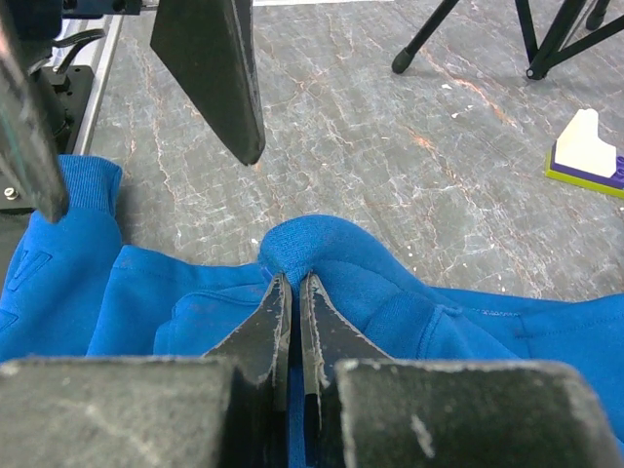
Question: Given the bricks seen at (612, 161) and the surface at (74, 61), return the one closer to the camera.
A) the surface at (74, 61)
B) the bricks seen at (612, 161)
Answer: B

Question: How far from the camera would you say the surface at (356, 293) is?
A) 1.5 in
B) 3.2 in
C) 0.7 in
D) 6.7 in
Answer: D

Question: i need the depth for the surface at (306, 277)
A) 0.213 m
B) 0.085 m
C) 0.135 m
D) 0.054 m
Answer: C

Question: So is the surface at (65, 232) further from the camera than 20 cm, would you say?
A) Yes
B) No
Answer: A

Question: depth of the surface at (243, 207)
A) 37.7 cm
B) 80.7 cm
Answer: A

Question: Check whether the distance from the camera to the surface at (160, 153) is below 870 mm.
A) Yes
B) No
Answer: A

